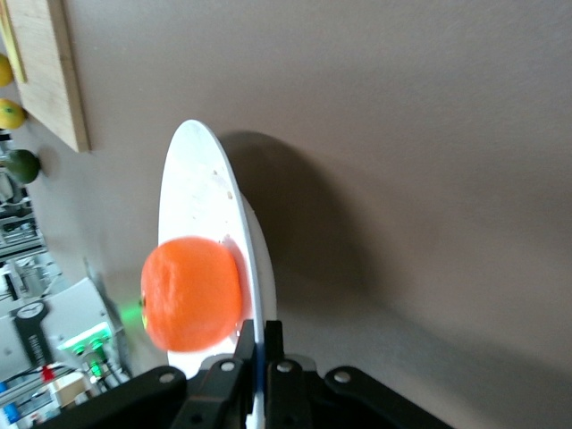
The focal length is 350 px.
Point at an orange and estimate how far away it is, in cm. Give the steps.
Location: (191, 297)
Endpoints: (189, 237), (194, 350)
Apparent size = sqrt((194 - 189)**2 + (350 - 237)**2) = 113 px
True size ~ 6.4 cm
Distance = focal length * true size / apparent size = 350 * 6.4 / 113 = 19.8 cm
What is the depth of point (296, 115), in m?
0.192
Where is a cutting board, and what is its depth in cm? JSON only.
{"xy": [48, 91], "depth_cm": 51.8}
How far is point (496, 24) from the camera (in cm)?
11.6
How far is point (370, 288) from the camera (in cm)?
18.6
